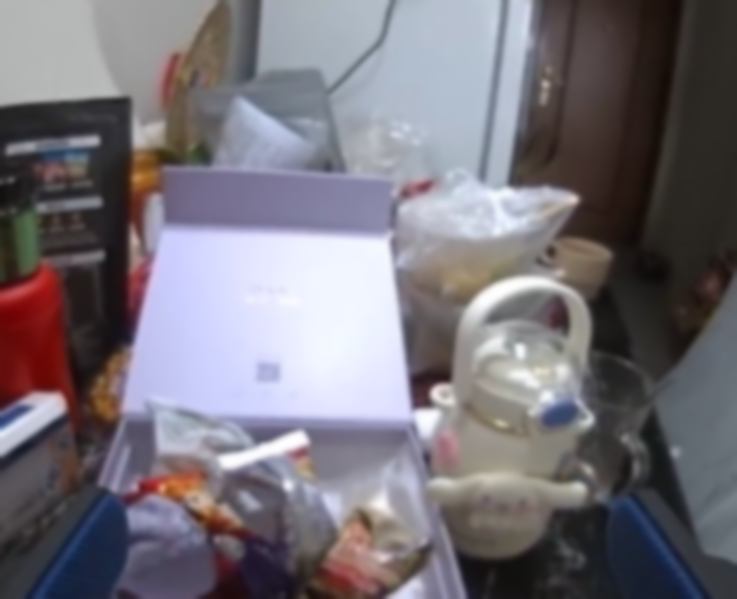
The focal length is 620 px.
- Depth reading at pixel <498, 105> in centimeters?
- 107.7 cm
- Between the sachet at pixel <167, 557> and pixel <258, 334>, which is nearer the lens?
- The sachet at pixel <167, 557>
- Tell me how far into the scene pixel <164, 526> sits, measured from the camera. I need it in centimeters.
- 29.4 cm
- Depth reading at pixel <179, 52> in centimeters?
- 98.1 cm
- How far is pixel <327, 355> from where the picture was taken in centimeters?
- 49.7 cm
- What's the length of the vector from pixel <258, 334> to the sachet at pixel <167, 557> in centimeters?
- 23.6 cm
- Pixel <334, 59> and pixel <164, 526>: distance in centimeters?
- 97.4 cm
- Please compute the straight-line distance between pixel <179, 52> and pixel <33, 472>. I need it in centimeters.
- 82.1 cm
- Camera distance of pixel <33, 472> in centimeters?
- 38.1 cm
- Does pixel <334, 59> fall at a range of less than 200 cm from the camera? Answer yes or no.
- Yes
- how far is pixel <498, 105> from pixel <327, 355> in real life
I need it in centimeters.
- 75.5 cm
